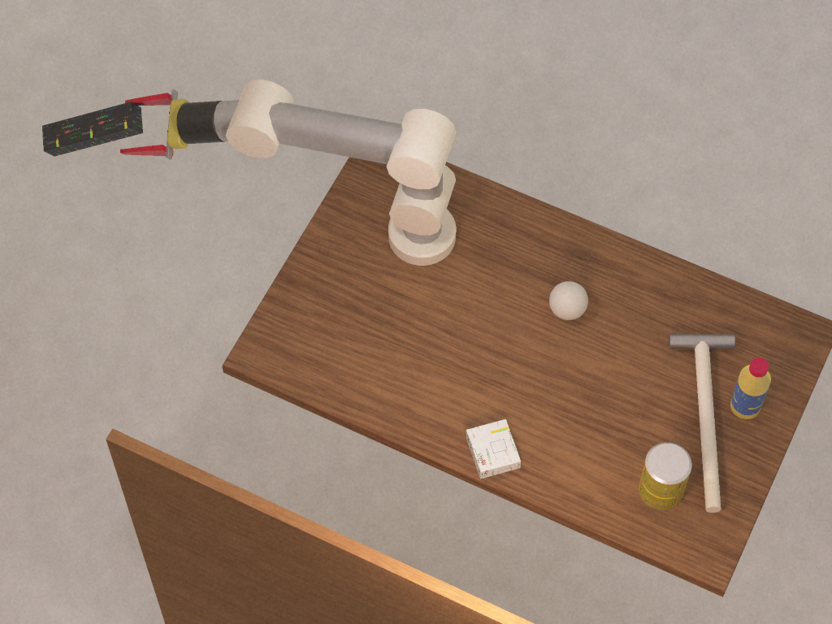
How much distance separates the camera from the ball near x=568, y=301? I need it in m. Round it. About 3.2 metres
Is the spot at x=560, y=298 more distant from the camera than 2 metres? Yes
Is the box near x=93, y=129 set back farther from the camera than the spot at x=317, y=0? No
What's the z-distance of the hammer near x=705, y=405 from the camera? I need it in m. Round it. About 3.2 metres
